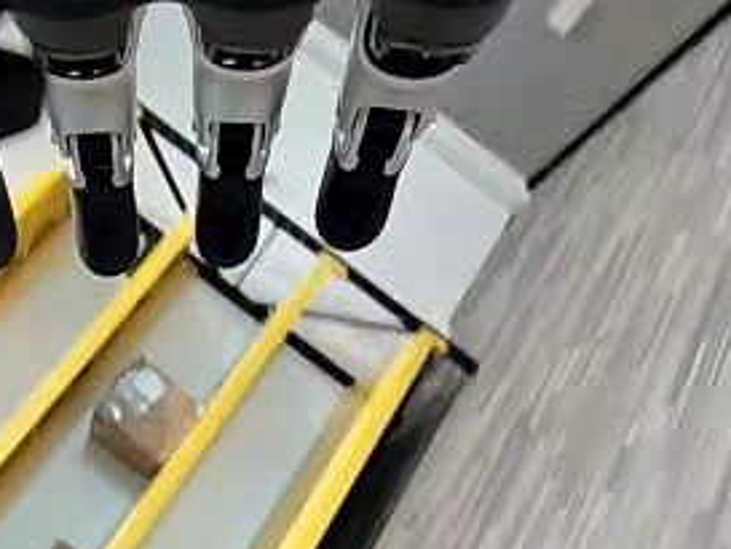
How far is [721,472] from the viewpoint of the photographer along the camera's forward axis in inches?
45.38

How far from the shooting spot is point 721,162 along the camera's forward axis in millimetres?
1884

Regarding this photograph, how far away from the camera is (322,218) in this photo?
195 millimetres

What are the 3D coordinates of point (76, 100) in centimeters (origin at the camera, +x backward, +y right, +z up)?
(-14.1, -4.8, 3.0)

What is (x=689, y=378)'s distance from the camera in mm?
1369

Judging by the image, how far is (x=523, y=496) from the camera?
148.8 centimetres

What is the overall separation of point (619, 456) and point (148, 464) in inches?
36.18

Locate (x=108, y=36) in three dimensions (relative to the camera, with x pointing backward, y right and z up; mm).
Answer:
(-127, -38, 36)

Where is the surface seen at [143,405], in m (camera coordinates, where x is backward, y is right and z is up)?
(-1.738, -0.466, -0.278)

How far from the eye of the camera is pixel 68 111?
0.474 feet

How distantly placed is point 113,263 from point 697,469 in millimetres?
1144

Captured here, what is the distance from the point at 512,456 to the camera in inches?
64.33

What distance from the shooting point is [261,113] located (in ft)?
0.530

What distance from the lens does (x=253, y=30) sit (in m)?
0.126
